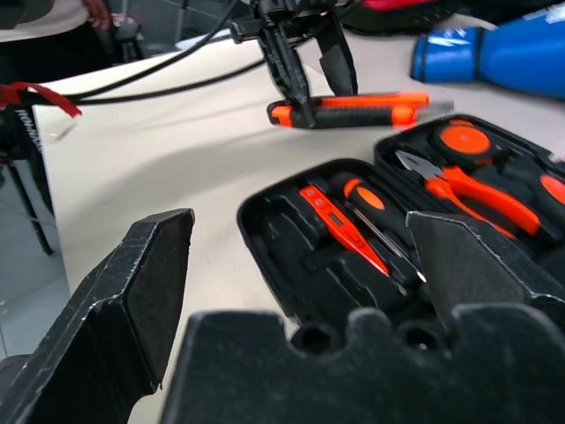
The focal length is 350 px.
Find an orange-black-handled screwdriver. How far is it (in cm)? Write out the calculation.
Pixel: (342, 229)
Endpoints: (337, 240), (353, 224)
Span in pixels = √((353 - 337)² + (240 - 224)²) = 23 px
Physical span ≈ 1.8 cm
Distance = focal length · physical span / span in pixels = 350 · 1.8 / 23 = 27.4 cm
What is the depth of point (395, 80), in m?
0.490
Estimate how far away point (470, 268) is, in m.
0.071
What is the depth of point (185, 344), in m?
0.048
